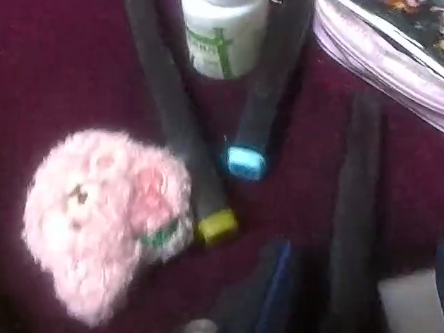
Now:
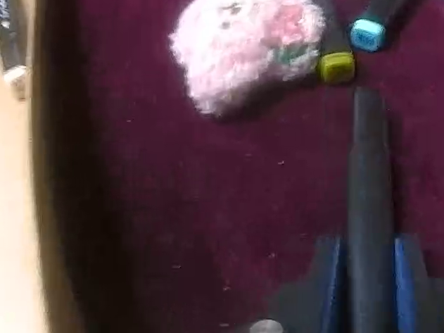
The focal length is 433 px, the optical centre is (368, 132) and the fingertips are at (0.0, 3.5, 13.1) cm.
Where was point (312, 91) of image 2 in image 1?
[198, 256]
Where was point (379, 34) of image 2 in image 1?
[260, 164]
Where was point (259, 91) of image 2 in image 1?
[139, 284]
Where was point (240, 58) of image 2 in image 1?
[107, 262]
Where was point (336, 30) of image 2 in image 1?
[207, 166]
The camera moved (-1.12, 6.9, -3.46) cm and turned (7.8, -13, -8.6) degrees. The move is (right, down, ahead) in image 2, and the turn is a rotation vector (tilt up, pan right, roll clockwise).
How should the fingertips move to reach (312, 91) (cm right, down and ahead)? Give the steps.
Same point in image 1: (198, 256)
Lens distortion: noticeable, but triangulation still works here
Without the rotation = (198, 256) rotated by (-7.8, 13, 8.6) degrees = (278, 293)
Parallax in y = 293 − 91 = 202 px
Pixels from centre = 293 − 132 = 161 px
Depth = (focal length × move down − pixels from centre × move ahead) / parallax = (433 × 6.9 − 161 × (-3.46)) / 202 = (2987.7 − (-557.06)) / 202 = 3544.76 / 202 = 17.5 cm
Right of the camera = (x − centre x) × depth / focal length = (312 − 368) × 17.5 / 433 = -2.3 cm
Down from the camera = (y − centre y) × depth / focal length = (91 − 132) × 17.5 / 433 = -1.7 cm
Offset = (right, down, depth) − fingertips = (-2.3, -1.7, 17.5) − (0.0, 3.5, 13.1) = (-2.3, -5.2, 4.4) cm
Between the fingers? no
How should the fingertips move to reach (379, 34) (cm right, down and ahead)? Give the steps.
Same point in image 1: (260, 164)
Lens distortion: small
Without the rotation = (260, 164) rotated by (-7.8, 13, 8.6) degrees = (351, 213)
Parallax in y = 213 − 34 = 179 px
Pixels from centre = 213 − 132 = 81 px
Depth = (focal length × move down − pixels from centre × move ahead) / parallax = (433 × 6.9 − 81 × (-3.46)) / 179 = (2987.7 − (-280.26)) / 179 = 3267.96 / 179 = 18.3 cm
Right of the camera = (x − centre x) × depth / focal length = (379 − 368) × 18.3 / 433 = 0.5 cm
Down from the camera = (y − centre y) × depth / focal length = (34 − 132) × 18.3 / 433 = -4.1 cm
Offset = (right, down, depth) − fingertips = (0.5, -4.1, 18.3) − (0.0, 3.5, 13.1) = (0.5, -7.6, 5.2) cm
Between the fingers? no
